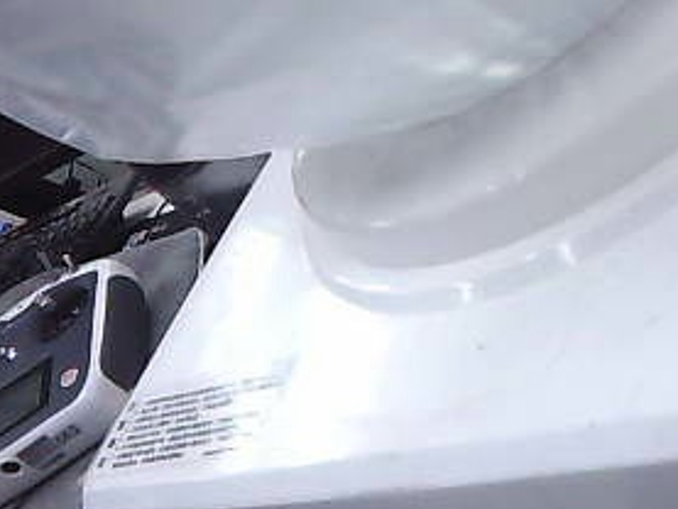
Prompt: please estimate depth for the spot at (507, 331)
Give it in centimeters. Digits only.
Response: 24.1

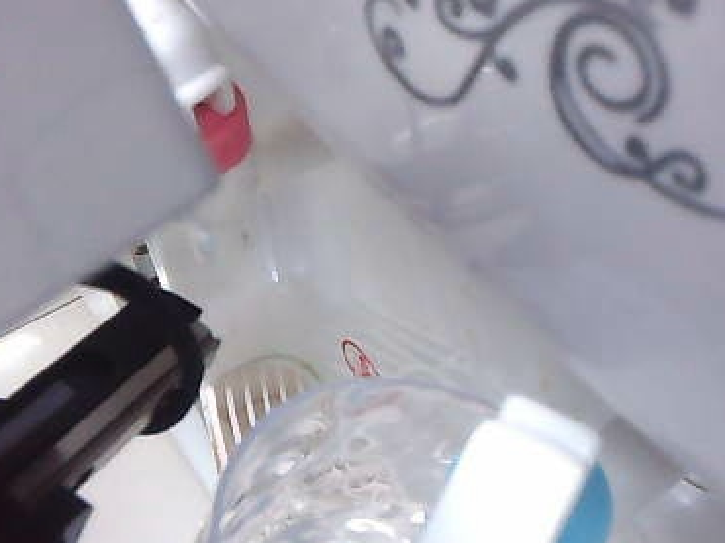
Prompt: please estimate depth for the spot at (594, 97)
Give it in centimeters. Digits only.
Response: 7.5

